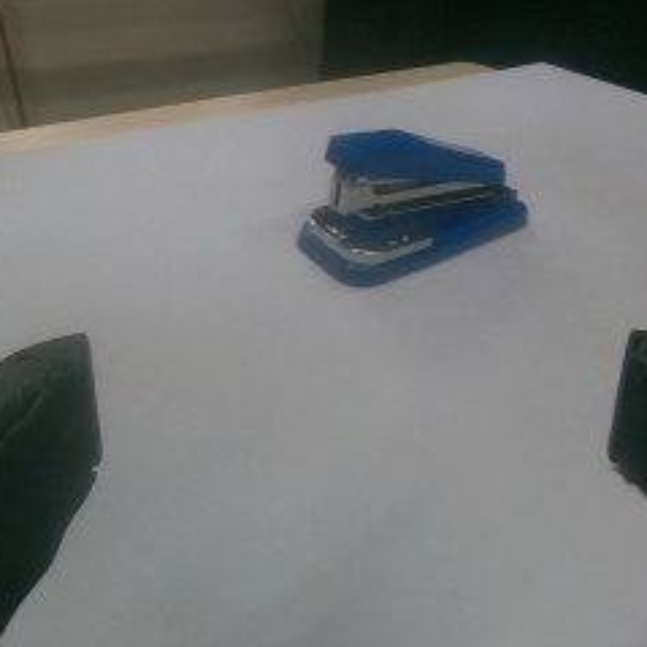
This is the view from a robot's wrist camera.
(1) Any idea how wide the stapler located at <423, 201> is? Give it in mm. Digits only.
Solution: 70
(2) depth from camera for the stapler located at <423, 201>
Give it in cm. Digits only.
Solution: 30
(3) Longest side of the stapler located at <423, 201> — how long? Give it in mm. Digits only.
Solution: 112
